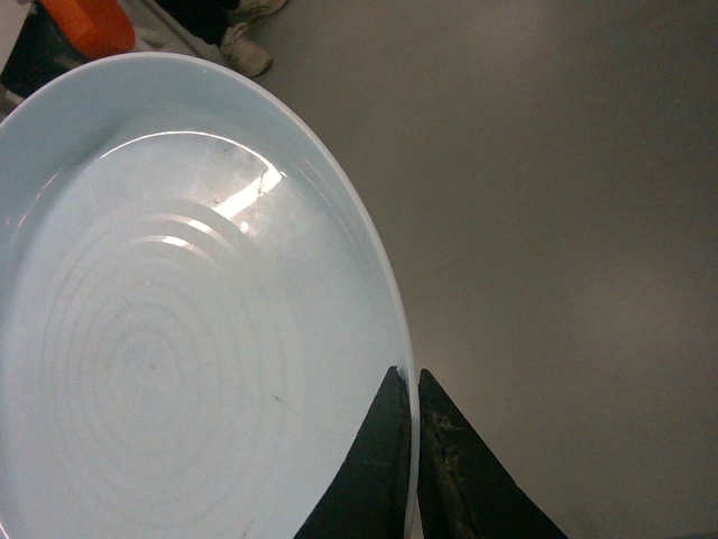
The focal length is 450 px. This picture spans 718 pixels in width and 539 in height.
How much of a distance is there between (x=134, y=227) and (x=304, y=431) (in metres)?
0.083

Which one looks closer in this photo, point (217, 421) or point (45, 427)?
point (217, 421)

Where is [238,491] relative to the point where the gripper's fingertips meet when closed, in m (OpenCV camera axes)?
(-0.043, 0.033, 0.018)

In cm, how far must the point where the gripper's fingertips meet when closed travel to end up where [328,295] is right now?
3.0

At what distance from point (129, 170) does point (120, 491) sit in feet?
0.327

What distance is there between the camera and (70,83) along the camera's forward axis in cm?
13.0

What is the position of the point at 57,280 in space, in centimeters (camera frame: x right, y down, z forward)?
(-10.6, 0.0, 15.3)

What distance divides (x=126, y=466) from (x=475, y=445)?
0.367ft

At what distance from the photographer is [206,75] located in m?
0.115

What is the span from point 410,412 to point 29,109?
0.143 metres

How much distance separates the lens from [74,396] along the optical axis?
0.477 ft

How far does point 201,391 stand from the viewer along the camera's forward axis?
0.414 feet

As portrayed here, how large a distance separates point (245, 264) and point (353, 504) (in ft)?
0.253

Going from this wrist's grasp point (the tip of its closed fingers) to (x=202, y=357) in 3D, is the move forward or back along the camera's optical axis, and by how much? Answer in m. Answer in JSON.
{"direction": "forward", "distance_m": 0.025}

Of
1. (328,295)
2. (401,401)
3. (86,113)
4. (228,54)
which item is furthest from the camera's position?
(228,54)

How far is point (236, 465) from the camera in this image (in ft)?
0.394

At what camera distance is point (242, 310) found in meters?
0.123

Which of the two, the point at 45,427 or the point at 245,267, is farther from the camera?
the point at 45,427

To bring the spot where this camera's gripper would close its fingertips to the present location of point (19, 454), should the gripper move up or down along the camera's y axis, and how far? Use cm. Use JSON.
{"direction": "down", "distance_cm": 3.5}

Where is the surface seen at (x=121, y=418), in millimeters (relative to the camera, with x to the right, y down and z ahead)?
(-75, 42, 137)

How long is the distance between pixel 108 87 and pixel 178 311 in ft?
0.225

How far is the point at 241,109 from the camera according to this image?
115 millimetres

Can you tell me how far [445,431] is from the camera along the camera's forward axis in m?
0.077

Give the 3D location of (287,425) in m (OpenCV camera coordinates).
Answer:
(-0.020, 0.037, 0.116)

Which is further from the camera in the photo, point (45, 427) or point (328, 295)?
point (45, 427)

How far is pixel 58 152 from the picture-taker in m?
0.147

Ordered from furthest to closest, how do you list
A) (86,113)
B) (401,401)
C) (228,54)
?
(228,54) → (86,113) → (401,401)
